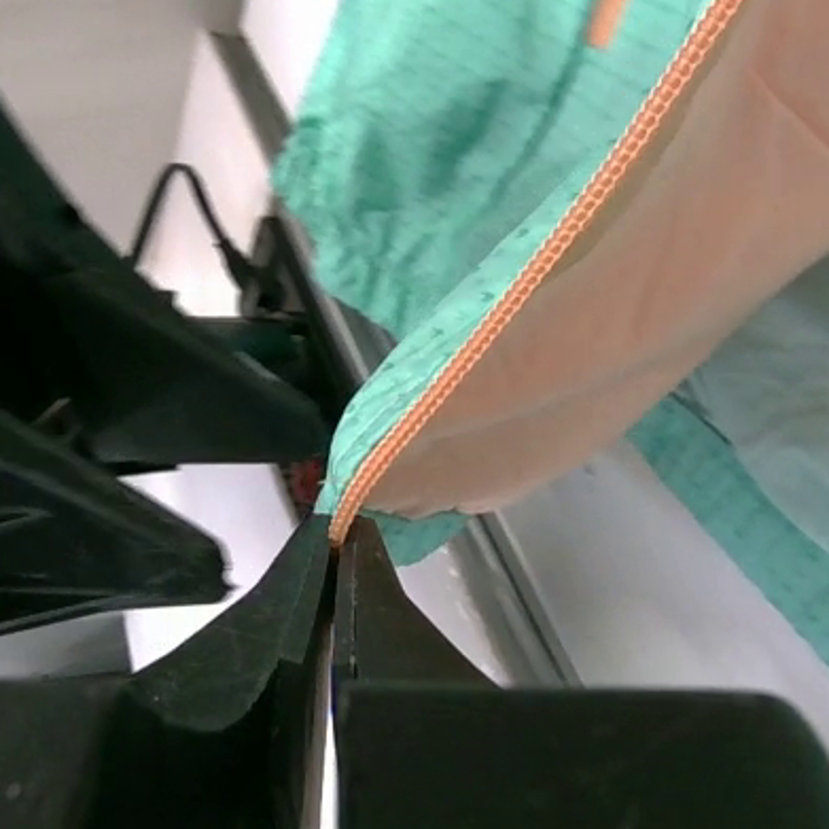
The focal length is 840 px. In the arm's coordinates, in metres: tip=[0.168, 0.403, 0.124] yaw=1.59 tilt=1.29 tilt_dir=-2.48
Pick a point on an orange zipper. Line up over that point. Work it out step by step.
Orange zipper: pixel (512, 297)
Spot straight below the gripper: (745, 513)
Offset right in the picture: about 0.030 m (as if seen from straight overhead; perspective puts the point's pixel left of the landing spot)
Offset up in the picture: about 0.039 m
Picture right, in the arm's axes = (cos(yaw), sin(yaw)) = (cos(1.59), sin(1.59)) = (-0.019, 1.000)
Picture up, in the arm's axes = (-sin(yaw), cos(yaw)) = (-1.000, -0.019)
Move = offset right * picture right + offset up * picture up = 0.030 * (-0.019, 1.000) + 0.039 * (-1.000, -0.019) = (-0.040, 0.029) m
Target = tip + move = (0.168, 0.403) + (-0.040, 0.029) = (0.128, 0.432) m
Distance to move = sqrt((-0.040)^2 + 0.029^2) = 0.049 m
Lined up before the move (within 0.02 m)? 0.049 >= 0.02, so no
